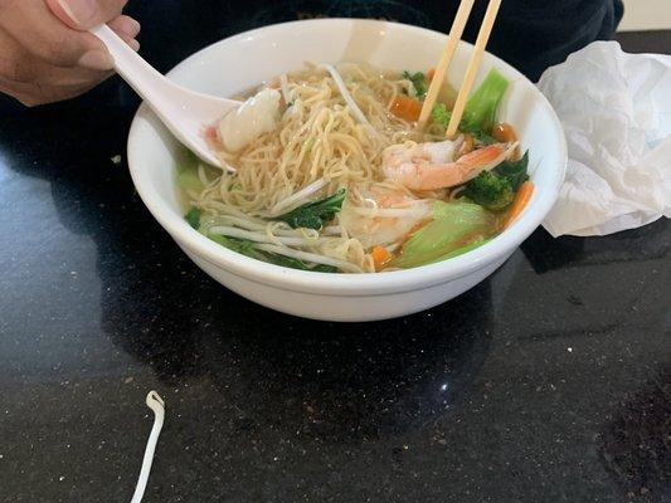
Tell me the distance between the camera and the broccoli floret at pixel (490,191). Measure in cm. No need to be exact. Digits only. -> 44
Tell me the distance between the camera and the shrimp at pixel (439,164). Measure in cm. No need to be exact. Digits only. -> 45
Tell me the distance between the camera and the white plastic spoon. Measure in cm. No need to be exact. Digits only. -> 44
Tell me the distance between the camera and the point at (569,332). Measure in cm. No need to be exact. Digits only. -> 42
Tell me the distance between the camera and the point at (330,50). Measure in cm. No need to be exact. Digits only. -> 51
Tell me the distance between the camera and the point at (441,385). Measure in cm. No need to be exact. Digits only. -> 40
Let me know the depth of the point at (506,84). Measure in cm. No need to be exact. Digits only. -> 46
